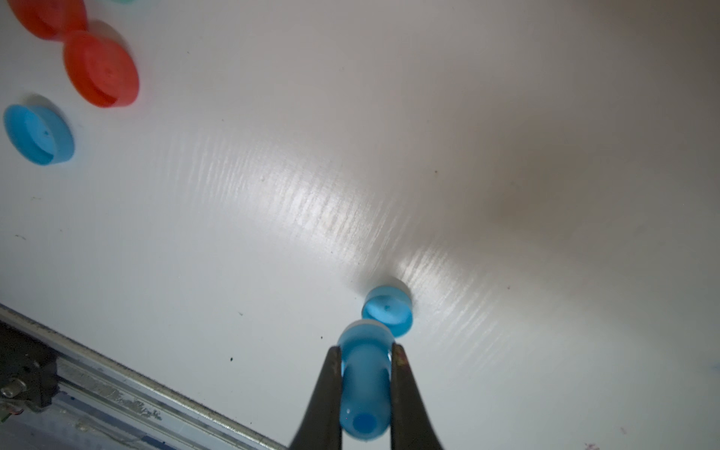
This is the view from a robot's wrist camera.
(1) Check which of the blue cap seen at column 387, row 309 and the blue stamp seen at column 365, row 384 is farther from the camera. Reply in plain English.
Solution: Looks like the blue cap.
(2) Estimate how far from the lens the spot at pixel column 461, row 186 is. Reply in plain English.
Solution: Roughly 110 mm.
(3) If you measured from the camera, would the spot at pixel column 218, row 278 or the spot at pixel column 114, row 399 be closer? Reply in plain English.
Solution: The spot at pixel column 218, row 278 is nearer the lens.
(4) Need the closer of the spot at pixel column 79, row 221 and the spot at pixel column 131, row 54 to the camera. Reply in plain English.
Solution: It's the spot at pixel column 131, row 54.
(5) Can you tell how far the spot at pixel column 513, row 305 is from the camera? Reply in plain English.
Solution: Roughly 127 mm.
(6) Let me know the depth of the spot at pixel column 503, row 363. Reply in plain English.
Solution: 140 mm from the camera.
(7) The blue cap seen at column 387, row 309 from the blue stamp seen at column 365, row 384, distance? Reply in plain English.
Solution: Roughly 54 mm in a straight line.
